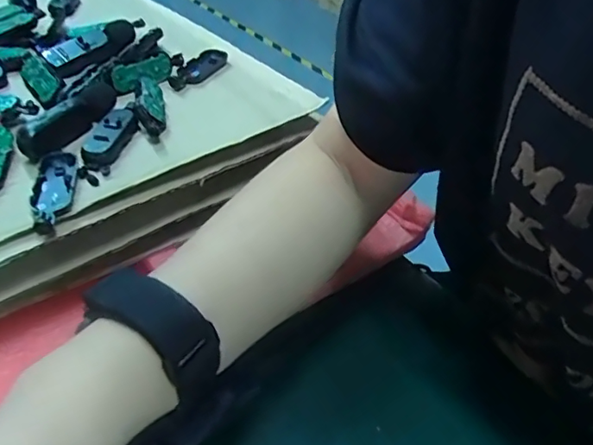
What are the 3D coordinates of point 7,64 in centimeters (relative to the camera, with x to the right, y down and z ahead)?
(-19.2, -10.5, 35.7)

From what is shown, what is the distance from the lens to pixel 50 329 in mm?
285

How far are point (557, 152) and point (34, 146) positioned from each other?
0.833ft

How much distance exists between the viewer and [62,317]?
289mm

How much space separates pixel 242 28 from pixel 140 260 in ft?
8.480

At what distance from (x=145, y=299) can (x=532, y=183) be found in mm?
156

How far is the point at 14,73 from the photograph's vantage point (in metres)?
0.355

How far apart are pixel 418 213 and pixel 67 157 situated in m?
0.232

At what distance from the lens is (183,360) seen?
20.4 centimetres

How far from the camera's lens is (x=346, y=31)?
0.279 m

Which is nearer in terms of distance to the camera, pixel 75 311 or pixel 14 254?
pixel 14 254

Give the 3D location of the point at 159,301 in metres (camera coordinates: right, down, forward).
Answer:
(-0.054, 0.031, 0.211)

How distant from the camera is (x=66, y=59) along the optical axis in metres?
0.354

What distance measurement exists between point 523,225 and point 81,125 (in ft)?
0.800

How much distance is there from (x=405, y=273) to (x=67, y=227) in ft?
0.701

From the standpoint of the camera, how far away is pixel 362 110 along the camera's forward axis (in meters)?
0.267

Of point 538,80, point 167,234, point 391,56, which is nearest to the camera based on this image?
point 538,80

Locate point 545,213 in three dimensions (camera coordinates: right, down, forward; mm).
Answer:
(96, -3, 207)

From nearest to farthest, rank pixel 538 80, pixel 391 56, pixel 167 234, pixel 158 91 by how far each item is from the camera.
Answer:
pixel 538 80
pixel 391 56
pixel 167 234
pixel 158 91

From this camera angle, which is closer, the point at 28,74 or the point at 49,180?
the point at 49,180

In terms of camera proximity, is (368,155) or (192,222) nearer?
(368,155)

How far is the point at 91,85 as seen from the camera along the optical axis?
0.327 m

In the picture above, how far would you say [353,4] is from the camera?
28.5 cm
